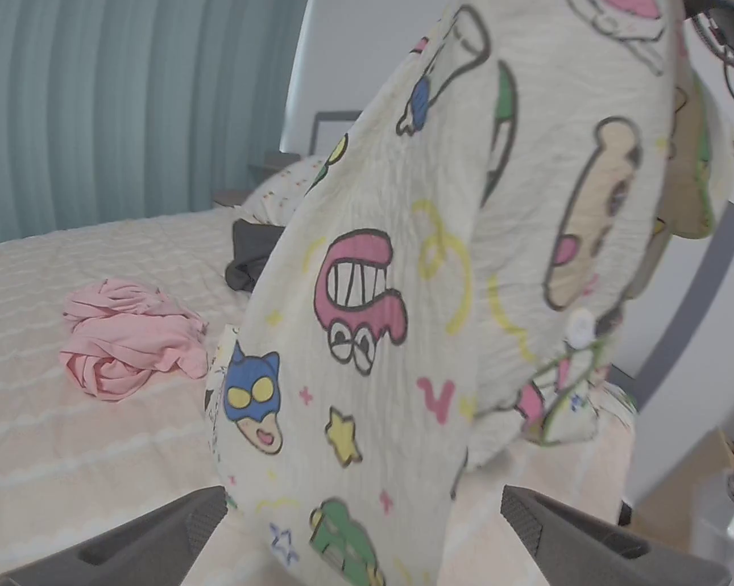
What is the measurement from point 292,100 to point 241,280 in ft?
4.359

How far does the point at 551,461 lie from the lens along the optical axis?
303 mm

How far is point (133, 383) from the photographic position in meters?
0.275

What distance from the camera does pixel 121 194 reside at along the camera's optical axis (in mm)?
1035

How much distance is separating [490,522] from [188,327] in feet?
1.422

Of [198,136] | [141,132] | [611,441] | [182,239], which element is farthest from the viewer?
[198,136]

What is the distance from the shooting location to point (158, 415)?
257 millimetres

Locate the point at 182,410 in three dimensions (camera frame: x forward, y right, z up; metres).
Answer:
(0.271, -0.204, -0.123)

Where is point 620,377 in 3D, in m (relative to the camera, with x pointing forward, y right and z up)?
(0.518, 0.573, -0.166)

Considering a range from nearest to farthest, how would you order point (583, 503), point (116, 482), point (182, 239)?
point (116, 482) → point (583, 503) → point (182, 239)

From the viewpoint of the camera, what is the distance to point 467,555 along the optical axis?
18.7 cm

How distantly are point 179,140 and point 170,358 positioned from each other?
1282 mm

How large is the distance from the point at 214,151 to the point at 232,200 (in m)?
0.281

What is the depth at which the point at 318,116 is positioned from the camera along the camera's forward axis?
1248 mm

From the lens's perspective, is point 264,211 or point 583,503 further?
point 264,211

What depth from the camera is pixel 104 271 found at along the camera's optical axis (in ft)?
1.730

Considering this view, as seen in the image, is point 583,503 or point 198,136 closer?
point 583,503

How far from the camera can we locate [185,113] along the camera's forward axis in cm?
110.1

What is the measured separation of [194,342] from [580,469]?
0.553 m

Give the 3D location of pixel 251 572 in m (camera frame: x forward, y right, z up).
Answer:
(0.147, -0.087, -0.203)

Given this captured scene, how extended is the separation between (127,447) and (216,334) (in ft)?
0.717

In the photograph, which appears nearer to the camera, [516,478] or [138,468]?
[138,468]

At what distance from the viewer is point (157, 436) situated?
0.767 ft
